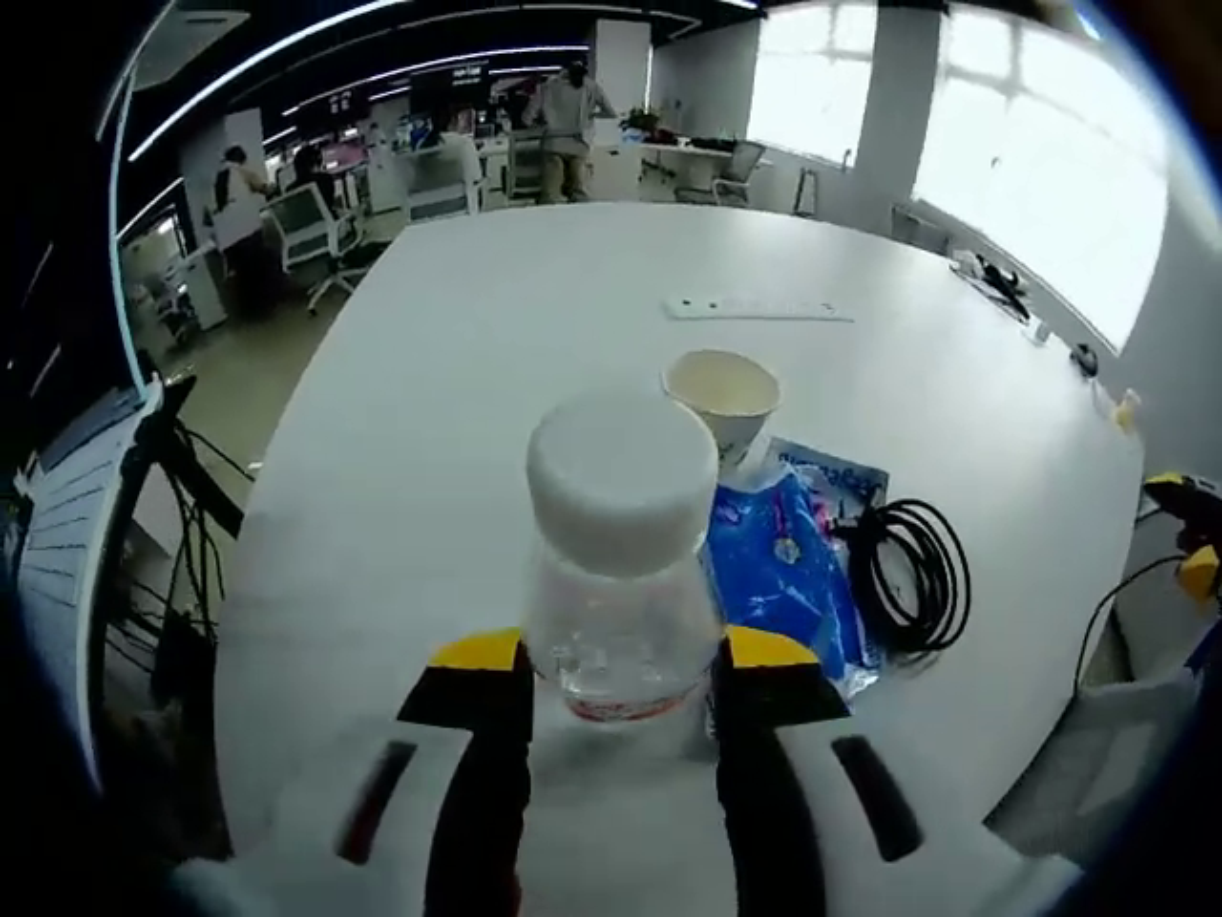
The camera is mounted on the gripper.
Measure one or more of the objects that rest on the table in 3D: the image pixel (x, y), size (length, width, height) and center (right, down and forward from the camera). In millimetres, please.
- coiled black cable: [938, 614]; [150, 112, 29]; [221, 85, 214] mm

